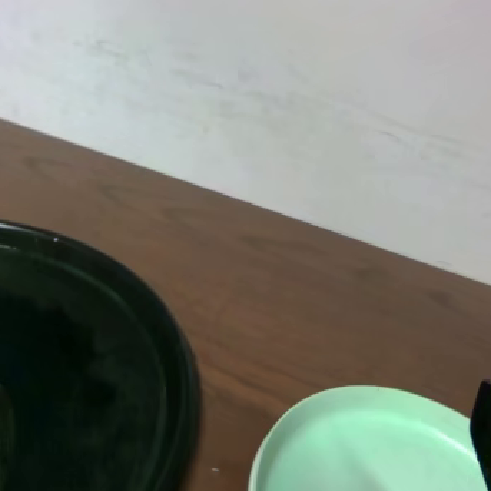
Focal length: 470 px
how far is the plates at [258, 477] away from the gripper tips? 18.8 centimetres
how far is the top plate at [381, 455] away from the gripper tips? 25.4 centimetres
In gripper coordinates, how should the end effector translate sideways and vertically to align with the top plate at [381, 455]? 9.7 centimetres right and 17.9 centimetres down
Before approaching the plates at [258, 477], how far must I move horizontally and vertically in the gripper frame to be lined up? 1.3 centimetres right and 15.1 centimetres down
